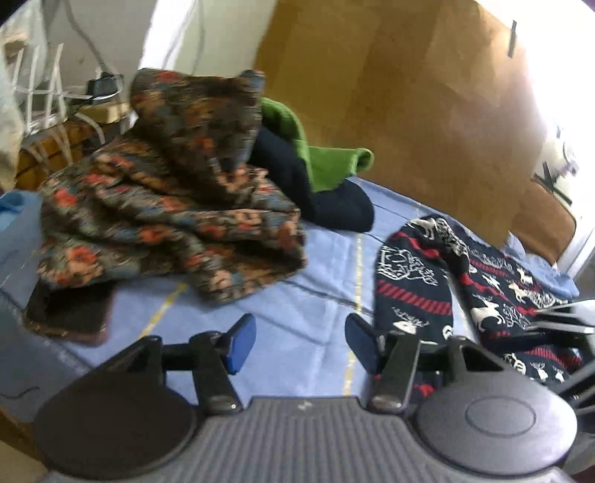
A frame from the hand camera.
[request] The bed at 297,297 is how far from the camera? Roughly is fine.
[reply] The bed at 297,297 sits about 25 cm away.
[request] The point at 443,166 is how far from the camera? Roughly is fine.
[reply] The point at 443,166 sits about 58 cm away.
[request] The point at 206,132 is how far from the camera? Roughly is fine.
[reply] The point at 206,132 sits about 21 cm away.
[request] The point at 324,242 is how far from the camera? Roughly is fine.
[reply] The point at 324,242 sits about 33 cm away.
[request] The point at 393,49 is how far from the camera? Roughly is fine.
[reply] The point at 393,49 sits about 45 cm away.
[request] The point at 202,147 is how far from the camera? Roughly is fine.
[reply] The point at 202,147 sits about 21 cm away.
